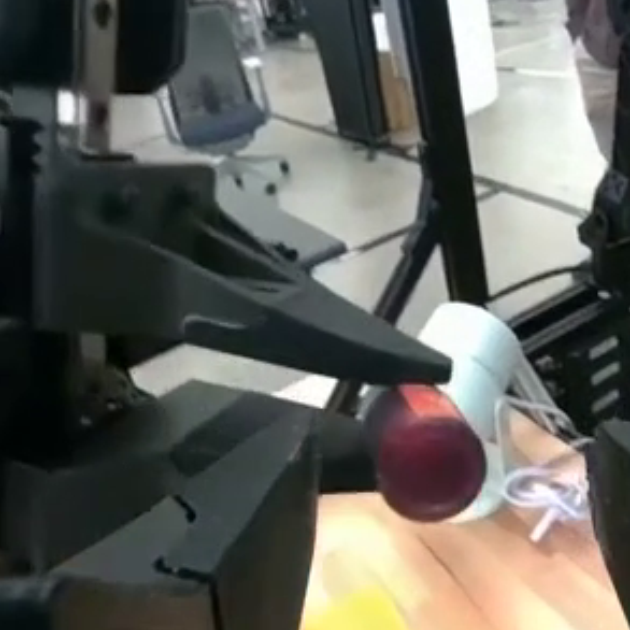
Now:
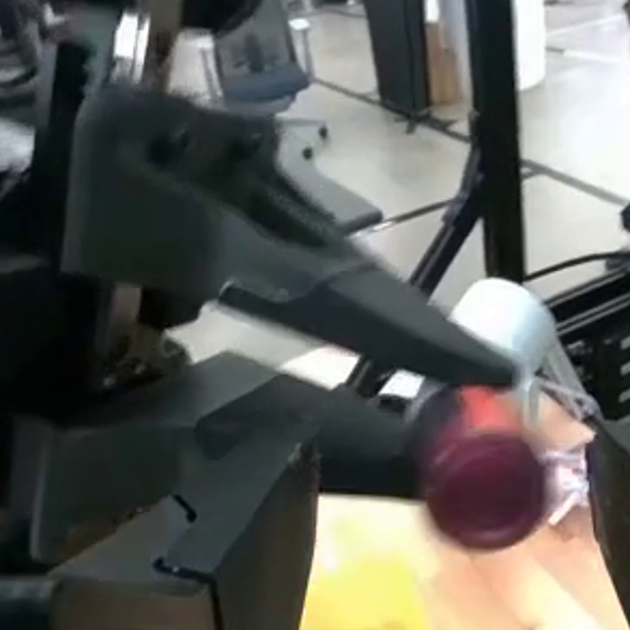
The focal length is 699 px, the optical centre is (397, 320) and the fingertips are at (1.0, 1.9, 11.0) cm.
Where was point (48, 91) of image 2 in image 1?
[4, 167]
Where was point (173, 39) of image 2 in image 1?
[108, 107]
